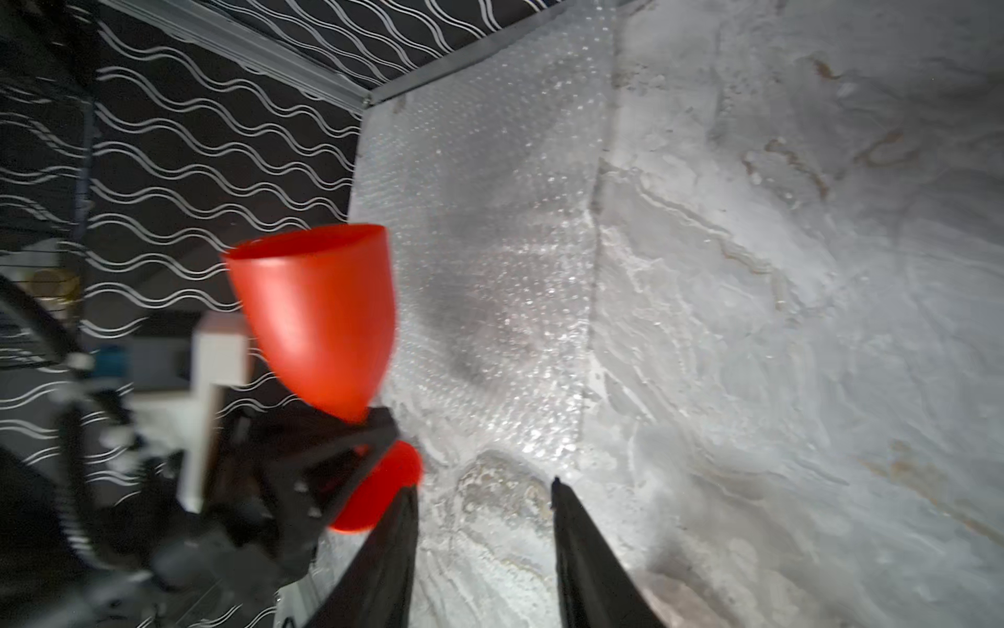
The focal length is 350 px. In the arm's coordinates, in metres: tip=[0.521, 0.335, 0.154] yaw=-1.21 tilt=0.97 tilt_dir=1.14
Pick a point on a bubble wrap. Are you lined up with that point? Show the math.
Bubble wrap: at (479, 151)
Where the gripper would land, going straight down: (672, 443)
Error right in the image ~ -0.146 m
Error up in the image ~ 0.221 m
Image right, in the arm's axes = (cos(yaw), sin(yaw)) = (cos(-1.21), sin(-1.21)) = (0.353, -0.936)
Image up, in the arm's axes = (-sin(yaw), cos(yaw)) = (0.936, 0.353)
Move = error right * image right + error up * image up = -0.146 * (0.353, -0.936) + 0.221 * (0.936, 0.353) = (0.155, 0.215) m
Goal = tip + move = (0.521, 0.335) + (0.155, 0.215) = (0.676, 0.550) m
Distance to move = sqrt(0.155**2 + 0.215**2) = 0.265 m
Lined up (within 0.02 m)? 0.265 >= 0.02, so no
